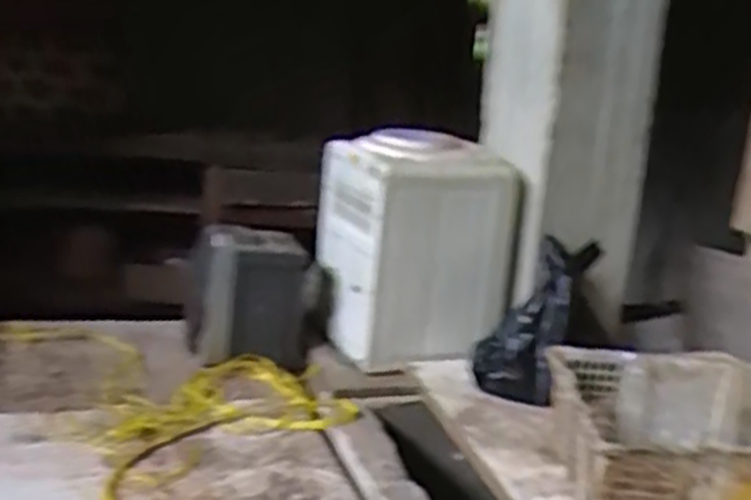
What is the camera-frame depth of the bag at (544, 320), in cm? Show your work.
Opposite edges: (559, 241), (503, 398)
Physical span parallel to the image plane ≈ 31.5 cm
Span in pixels = √((559 − 503)² + (398 − 241)²) = 167 px
Focal length ≈ 890 px
Depth = focal length × physical span / span in pixels = 890 × 31.5 / 167 = 167.9 cm
